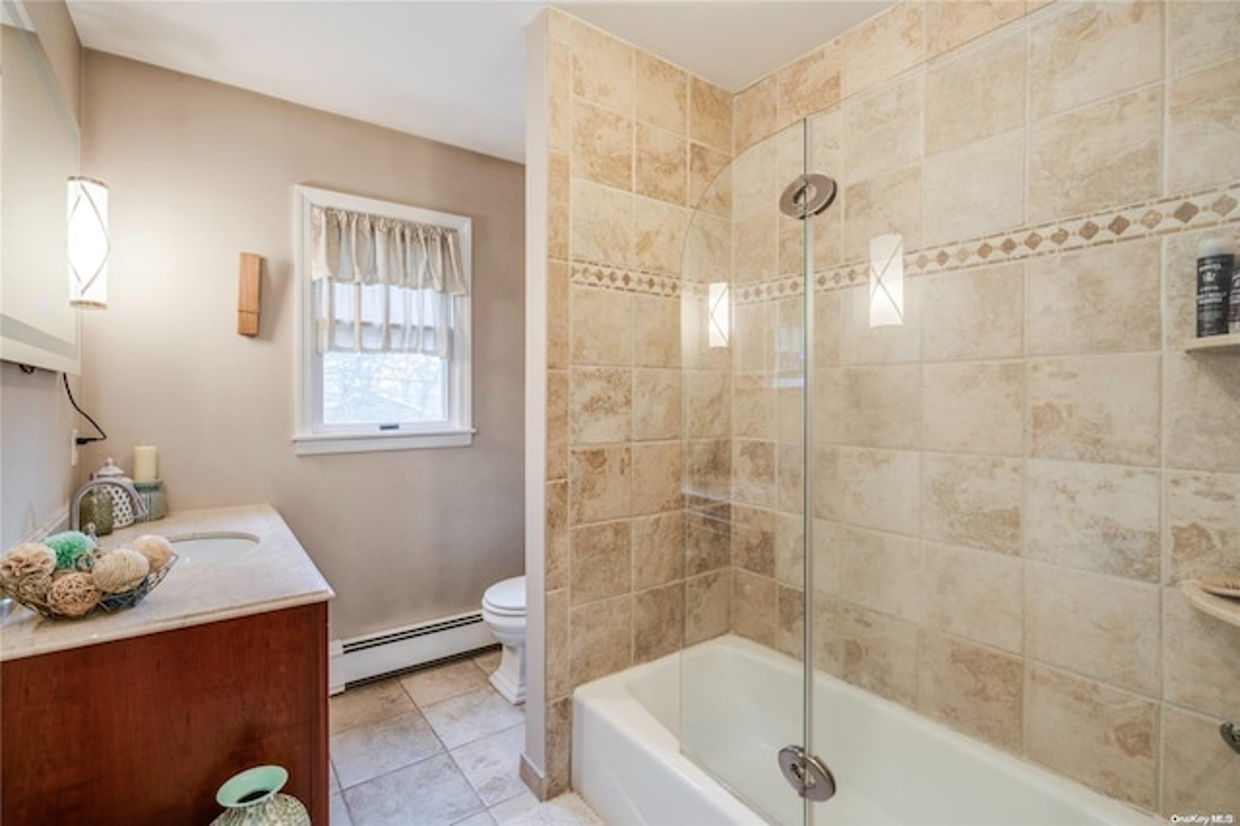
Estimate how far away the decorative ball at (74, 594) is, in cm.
106.1
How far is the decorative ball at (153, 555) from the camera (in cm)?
118.5
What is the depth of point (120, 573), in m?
1.096
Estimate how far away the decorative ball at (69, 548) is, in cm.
112.3
